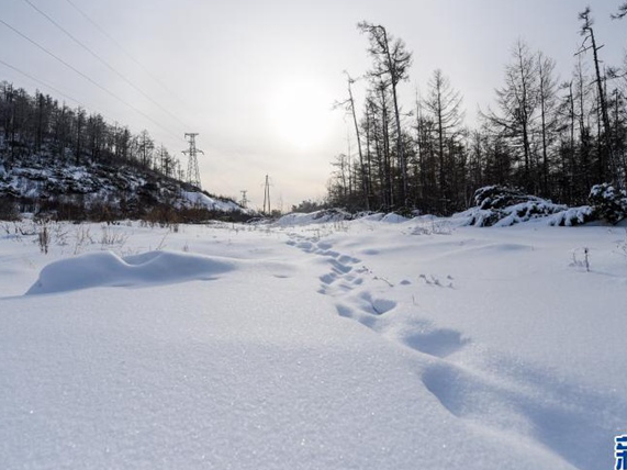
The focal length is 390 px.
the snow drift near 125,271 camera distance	3.532 metres
